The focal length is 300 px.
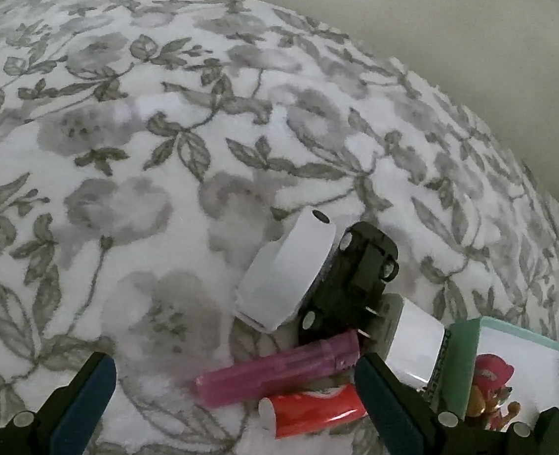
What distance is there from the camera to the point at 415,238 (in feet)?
0.646

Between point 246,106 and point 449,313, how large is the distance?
20.1 cm

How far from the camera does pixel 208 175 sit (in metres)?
0.175

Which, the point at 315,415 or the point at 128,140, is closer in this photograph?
the point at 315,415

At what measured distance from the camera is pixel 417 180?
0.219 meters

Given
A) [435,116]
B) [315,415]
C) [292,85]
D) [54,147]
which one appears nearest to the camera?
[315,415]

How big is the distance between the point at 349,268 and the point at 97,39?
29.8 cm

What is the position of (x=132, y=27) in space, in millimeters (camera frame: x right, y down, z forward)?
(-134, -209, 231)

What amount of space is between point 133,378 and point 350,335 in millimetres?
106

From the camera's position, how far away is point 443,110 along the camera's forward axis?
293mm

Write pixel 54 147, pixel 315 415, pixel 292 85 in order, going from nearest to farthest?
pixel 315 415 → pixel 54 147 → pixel 292 85

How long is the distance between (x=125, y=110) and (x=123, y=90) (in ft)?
0.104

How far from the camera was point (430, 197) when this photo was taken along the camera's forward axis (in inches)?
8.50

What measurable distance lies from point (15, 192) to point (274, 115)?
7.13 inches

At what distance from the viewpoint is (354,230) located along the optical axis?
0.487 ft

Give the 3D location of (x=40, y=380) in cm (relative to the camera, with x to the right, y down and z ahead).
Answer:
(-11.8, 7.3, 10.2)

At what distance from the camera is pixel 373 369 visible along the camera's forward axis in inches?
3.66

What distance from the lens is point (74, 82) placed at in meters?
0.185

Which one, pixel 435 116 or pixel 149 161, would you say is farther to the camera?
pixel 435 116

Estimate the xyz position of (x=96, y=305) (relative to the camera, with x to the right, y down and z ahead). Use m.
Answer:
(-0.090, 0.037, 0.127)

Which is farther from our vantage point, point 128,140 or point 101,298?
point 128,140

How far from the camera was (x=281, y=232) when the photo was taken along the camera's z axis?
17.1 cm

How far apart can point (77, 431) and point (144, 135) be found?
0.558 feet
